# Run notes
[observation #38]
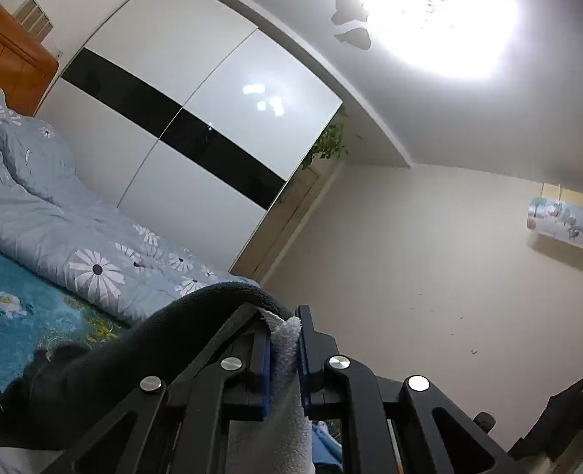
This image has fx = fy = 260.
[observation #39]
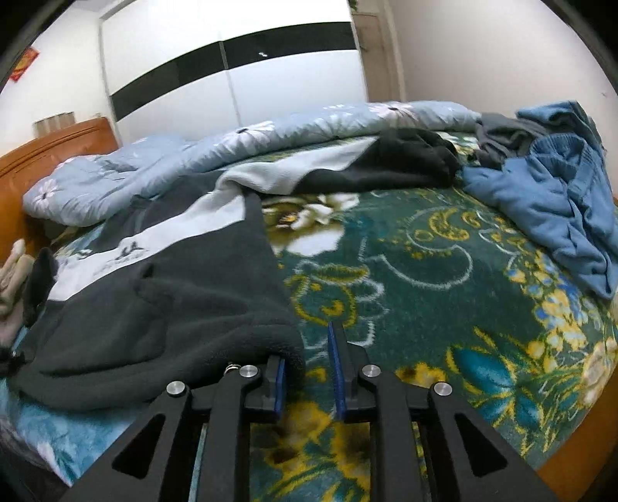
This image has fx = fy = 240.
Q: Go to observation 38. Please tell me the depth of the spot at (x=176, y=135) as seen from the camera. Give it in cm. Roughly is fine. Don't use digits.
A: One hundred sixty-four centimetres.
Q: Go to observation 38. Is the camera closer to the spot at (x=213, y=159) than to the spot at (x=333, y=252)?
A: Yes.
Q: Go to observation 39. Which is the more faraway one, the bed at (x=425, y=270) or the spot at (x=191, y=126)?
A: The spot at (x=191, y=126).
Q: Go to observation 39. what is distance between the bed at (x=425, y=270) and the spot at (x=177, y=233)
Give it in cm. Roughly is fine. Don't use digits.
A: Twenty-eight centimetres.
